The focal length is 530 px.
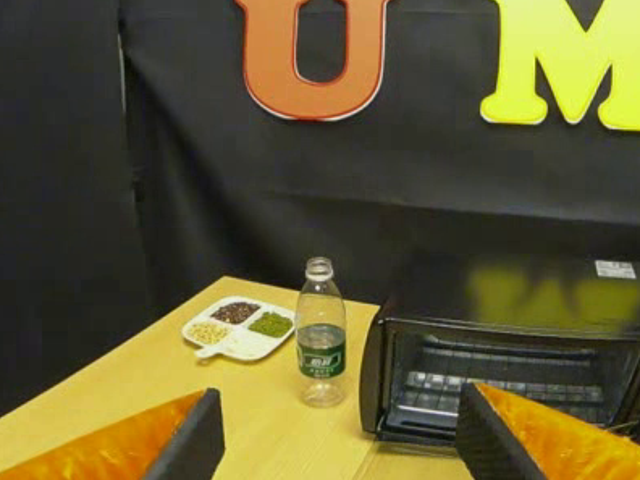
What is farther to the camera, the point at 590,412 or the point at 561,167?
the point at 561,167

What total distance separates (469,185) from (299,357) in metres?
0.432

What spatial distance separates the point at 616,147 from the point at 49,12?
3.239 ft

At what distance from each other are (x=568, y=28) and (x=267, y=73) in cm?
51.8

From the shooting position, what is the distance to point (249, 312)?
0.777 meters

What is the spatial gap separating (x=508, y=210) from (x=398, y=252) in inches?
8.11

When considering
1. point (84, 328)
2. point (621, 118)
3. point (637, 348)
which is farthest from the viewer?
point (84, 328)

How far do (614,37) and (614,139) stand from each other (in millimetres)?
186

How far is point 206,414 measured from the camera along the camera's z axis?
138 mm

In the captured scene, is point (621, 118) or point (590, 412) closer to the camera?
point (590, 412)

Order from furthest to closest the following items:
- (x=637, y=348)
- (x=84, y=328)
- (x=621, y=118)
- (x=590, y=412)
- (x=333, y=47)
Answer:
(x=84, y=328), (x=333, y=47), (x=621, y=118), (x=590, y=412), (x=637, y=348)

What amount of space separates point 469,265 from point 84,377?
1.692 feet

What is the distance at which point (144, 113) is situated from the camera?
94.7 cm

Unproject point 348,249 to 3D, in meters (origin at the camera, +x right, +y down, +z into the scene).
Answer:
(0.050, 0.020, 0.917)

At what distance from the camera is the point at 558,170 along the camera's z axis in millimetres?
752

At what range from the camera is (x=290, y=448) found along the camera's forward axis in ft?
1.733

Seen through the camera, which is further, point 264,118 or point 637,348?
point 264,118

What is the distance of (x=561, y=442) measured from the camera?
0.354 ft

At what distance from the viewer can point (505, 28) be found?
707 millimetres

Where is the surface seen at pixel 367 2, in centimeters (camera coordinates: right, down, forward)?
(7.6, -43.9, 75.9)

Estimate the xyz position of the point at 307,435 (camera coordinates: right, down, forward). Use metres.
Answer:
(-0.016, 0.253, 0.548)

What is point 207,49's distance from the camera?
864mm

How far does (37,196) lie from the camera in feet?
2.681
